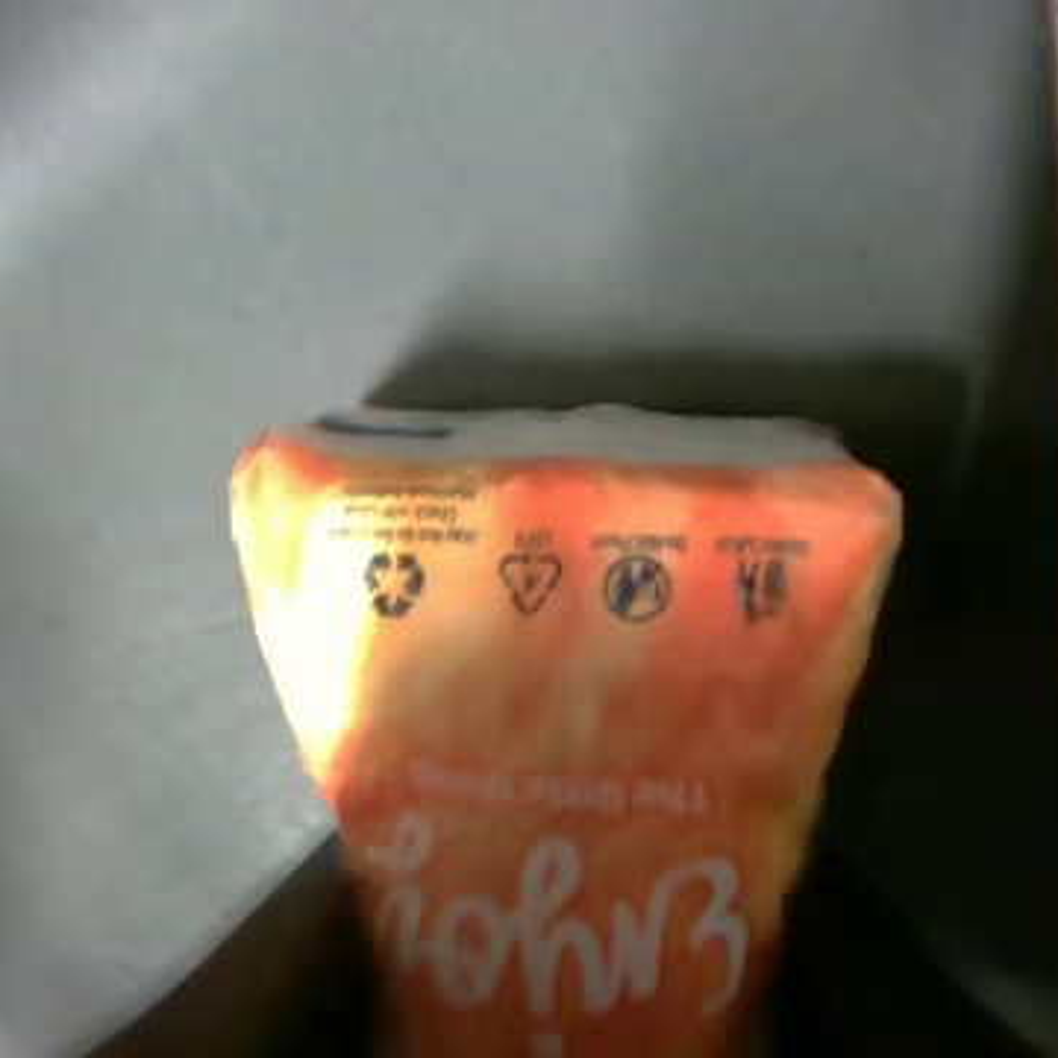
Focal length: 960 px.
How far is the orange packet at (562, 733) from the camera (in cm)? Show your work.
Actual size ≈ 4.0 cm
Opposite edges: (295, 733), (839, 733)
Size in the image = 839 − 295 = 544 px
Depth = focal length × actual size ÷ size in the image = 960 × 4.0 ÷ 544 = 7.1 cm
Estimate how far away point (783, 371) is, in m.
0.089
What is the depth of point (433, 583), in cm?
6.7
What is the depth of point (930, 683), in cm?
9.1
